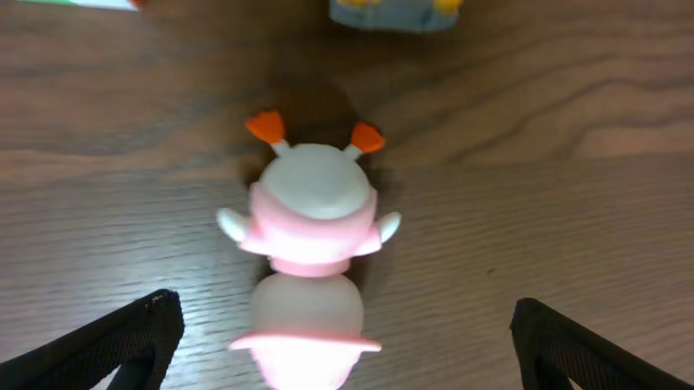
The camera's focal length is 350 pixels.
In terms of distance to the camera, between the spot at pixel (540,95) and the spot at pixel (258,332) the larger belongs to the spot at pixel (540,95).
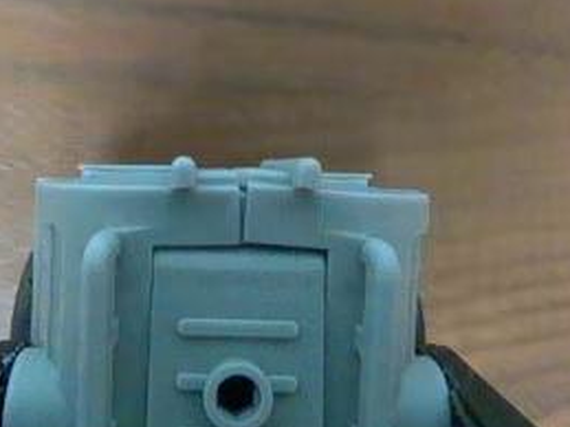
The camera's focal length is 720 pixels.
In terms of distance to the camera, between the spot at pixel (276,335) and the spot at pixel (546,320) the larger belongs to the spot at pixel (546,320).
